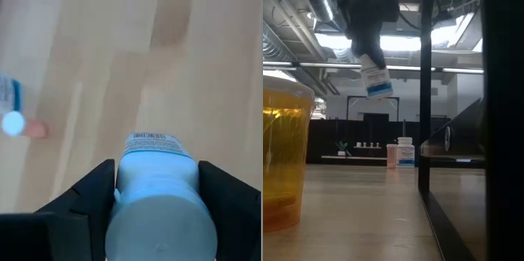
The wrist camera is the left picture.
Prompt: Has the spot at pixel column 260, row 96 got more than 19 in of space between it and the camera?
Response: No

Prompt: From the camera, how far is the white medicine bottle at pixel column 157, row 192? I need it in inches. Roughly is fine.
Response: 3 in

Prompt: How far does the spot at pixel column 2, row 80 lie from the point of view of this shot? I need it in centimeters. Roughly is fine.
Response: 29 cm

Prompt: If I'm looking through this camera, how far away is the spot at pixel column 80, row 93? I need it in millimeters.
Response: 327 mm

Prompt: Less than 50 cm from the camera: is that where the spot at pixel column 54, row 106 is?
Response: Yes

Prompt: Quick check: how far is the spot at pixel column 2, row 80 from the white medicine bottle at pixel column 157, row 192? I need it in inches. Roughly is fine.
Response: 11 in

